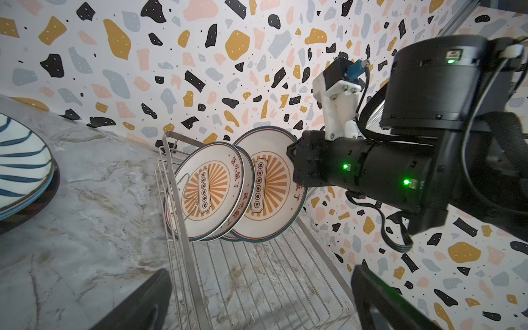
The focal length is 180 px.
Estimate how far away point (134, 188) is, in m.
0.37
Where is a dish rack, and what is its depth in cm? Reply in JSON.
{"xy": [272, 284], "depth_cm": 39.8}
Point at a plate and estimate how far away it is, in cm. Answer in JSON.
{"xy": [277, 198], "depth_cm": 33.4}
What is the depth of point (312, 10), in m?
0.49
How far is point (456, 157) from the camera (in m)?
0.14
